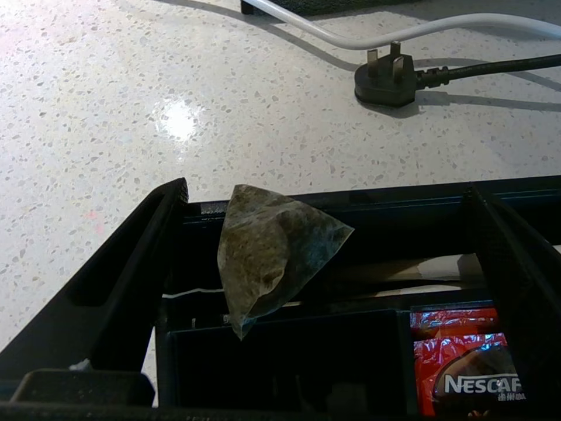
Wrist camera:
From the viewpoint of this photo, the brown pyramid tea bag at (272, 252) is 104 mm away.
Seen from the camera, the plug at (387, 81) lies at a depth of 217 mm.
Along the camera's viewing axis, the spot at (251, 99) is 238 mm out.
